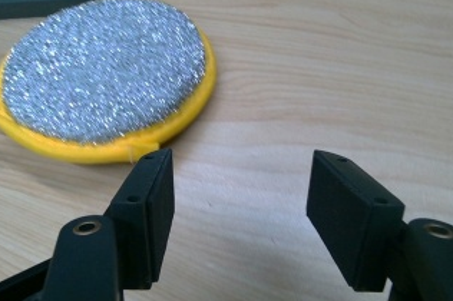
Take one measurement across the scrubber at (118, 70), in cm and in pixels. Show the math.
Physical size ~ 11.2 cm
Opposite edges: (17, 141), (191, 21)
Apparent size = sqrt((191 - 17)**2 + (141 - 21)**2) = 211 px
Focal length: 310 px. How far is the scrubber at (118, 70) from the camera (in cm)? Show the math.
Depth = focal length * physical size / apparent size = 310 * 11.2 / 211 = 16.5 cm
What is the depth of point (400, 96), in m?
0.175
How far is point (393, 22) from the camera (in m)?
0.204
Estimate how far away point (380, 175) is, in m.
0.153
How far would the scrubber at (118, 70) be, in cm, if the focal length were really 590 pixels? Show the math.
Depth = focal length * physical size / apparent size = 590 * 11.2 / 211 = 31.3 cm
